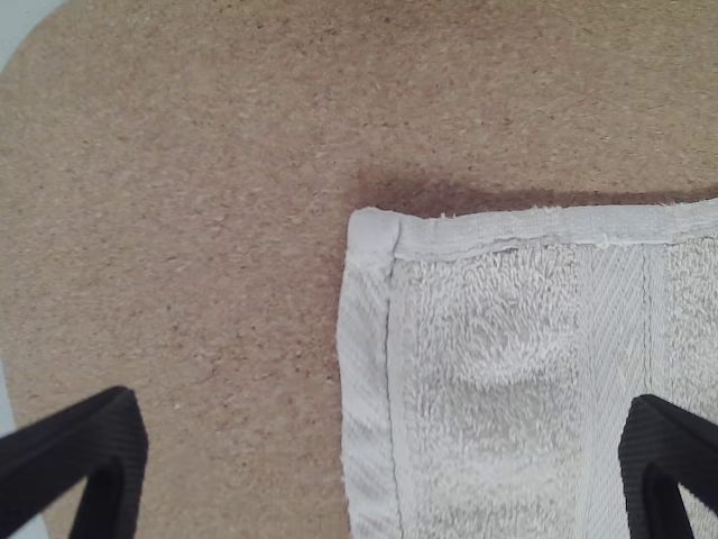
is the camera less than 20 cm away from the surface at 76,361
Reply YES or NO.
YES
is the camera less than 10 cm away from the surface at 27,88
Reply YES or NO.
NO
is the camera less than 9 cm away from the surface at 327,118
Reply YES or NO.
NO
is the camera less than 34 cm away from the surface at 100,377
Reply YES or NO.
YES
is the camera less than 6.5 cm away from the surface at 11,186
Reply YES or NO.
NO
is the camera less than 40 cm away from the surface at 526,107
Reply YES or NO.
YES
